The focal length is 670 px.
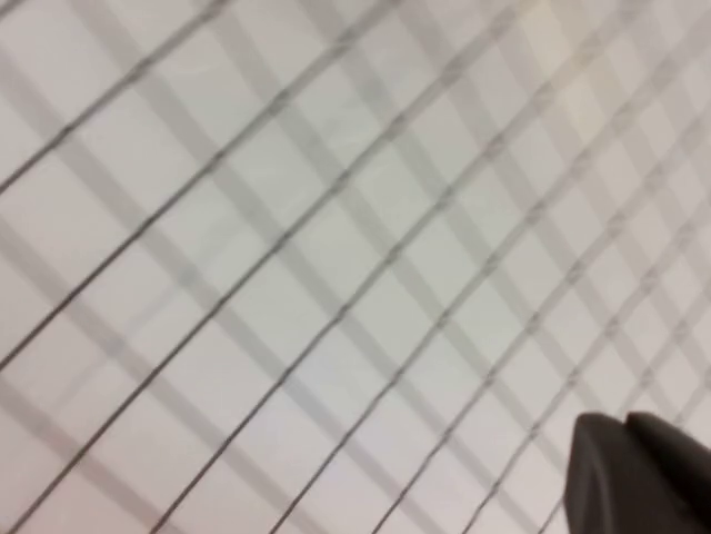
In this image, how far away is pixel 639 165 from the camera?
41.4 cm

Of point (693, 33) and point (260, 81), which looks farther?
point (693, 33)

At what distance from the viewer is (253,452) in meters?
0.327

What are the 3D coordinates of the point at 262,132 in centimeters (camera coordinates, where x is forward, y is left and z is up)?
(31.1, 4.2, 6.9)

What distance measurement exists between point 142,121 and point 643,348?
33.3 centimetres

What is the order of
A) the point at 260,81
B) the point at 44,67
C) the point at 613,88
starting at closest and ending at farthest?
the point at 44,67 < the point at 260,81 < the point at 613,88

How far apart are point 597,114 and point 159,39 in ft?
0.813

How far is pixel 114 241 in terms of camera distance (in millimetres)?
289

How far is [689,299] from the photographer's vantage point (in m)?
0.451

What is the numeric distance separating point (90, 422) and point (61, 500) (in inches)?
1.36

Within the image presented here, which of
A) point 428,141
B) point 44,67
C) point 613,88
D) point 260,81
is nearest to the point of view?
point 44,67

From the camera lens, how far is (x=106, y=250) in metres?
0.288

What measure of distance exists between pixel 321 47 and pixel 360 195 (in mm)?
72

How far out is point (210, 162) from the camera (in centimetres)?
30.3

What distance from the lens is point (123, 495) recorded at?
0.988 ft

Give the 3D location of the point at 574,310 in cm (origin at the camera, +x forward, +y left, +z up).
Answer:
(40.8, -13.3, -1.7)

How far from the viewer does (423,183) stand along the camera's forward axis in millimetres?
351

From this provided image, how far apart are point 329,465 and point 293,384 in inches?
1.92

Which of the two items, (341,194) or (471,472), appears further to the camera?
(471,472)

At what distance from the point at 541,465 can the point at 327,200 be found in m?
0.213

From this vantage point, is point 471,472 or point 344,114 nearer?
point 344,114

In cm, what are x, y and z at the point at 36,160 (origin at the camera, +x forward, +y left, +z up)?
(27.3, 12.7, 4.9)

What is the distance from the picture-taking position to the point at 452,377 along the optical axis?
1.227ft
